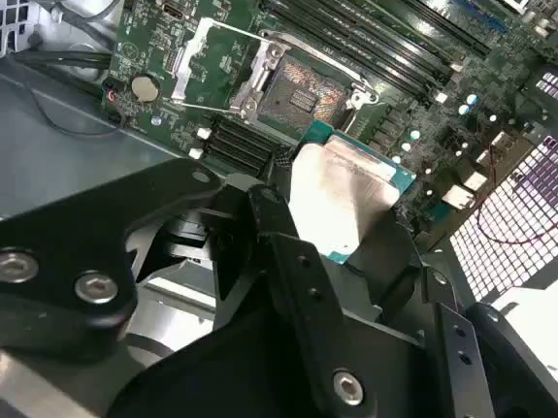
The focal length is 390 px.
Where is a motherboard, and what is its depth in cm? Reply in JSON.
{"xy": [225, 73], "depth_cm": 29.4}
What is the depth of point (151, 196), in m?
0.086
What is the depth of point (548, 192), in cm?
25.7
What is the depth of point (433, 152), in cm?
32.9
